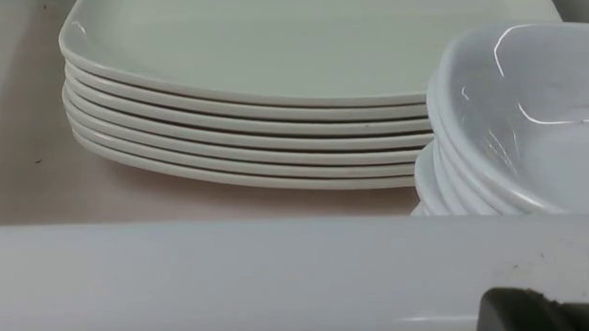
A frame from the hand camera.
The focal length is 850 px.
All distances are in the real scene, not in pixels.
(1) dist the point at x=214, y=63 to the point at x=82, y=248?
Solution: 278 millimetres
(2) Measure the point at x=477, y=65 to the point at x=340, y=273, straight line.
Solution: 154 millimetres
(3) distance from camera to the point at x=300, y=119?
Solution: 363 millimetres
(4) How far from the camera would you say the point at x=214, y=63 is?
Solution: 423 millimetres
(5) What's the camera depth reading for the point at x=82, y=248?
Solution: 152 millimetres
